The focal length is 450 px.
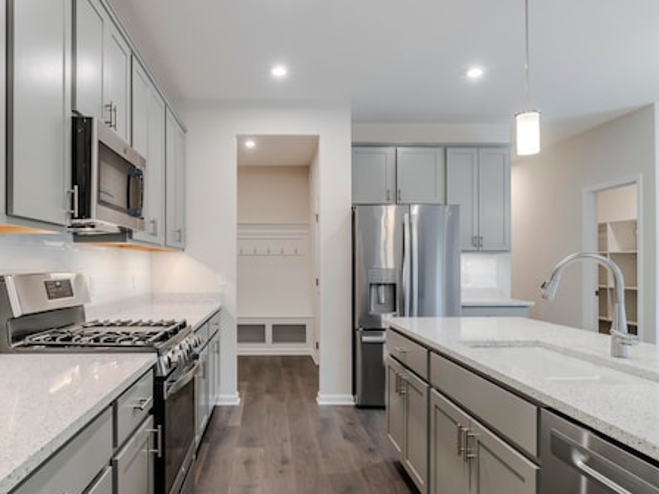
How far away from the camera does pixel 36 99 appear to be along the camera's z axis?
1.34 m

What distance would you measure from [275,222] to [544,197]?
357cm

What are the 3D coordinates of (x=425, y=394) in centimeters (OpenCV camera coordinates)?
(44, 70, 214)

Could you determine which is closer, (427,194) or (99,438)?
(99,438)

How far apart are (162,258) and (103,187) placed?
2170 mm

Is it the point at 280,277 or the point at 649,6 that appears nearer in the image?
the point at 649,6

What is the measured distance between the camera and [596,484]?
1.09 m

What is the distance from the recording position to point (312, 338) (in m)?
5.89

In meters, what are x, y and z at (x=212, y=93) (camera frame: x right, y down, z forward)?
(-1.02, -1.32, 3.81)

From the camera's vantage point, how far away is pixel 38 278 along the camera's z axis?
1.88 metres

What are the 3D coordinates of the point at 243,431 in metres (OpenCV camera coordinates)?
(-0.64, 1.37, 3.22)

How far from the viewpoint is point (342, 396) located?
3988 mm

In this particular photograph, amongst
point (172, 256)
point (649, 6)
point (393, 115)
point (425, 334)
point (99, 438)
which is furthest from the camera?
point (393, 115)

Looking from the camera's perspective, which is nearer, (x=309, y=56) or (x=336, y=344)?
(x=309, y=56)

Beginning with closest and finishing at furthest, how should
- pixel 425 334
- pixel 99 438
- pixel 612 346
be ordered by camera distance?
pixel 99 438, pixel 612 346, pixel 425 334

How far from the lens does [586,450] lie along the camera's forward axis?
1.11 metres

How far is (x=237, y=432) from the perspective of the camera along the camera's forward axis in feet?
10.4

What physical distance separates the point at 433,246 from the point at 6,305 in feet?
10.6

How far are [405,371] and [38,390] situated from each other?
1.80 m

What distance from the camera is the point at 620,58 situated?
348 cm

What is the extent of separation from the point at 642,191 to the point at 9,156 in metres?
5.17

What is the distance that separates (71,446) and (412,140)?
4.52 meters

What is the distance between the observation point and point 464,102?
4.26 metres
